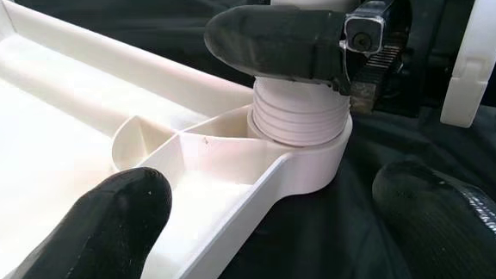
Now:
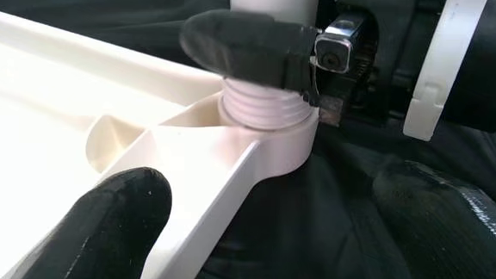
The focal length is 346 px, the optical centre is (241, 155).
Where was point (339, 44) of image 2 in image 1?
moved
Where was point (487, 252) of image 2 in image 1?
on the gripper
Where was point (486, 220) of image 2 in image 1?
on the gripper
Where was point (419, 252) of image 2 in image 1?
on the gripper
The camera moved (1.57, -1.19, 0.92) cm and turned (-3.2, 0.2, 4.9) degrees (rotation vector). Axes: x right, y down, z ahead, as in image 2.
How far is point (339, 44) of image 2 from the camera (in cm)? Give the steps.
Match in image 1: it moved, so can't triangulate
Depth by eye ≈ 10.1 cm
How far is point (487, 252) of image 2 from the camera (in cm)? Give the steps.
Match in image 1: it moves with the camera, so can't triangulate
Depth by eye ≈ 6.1 cm
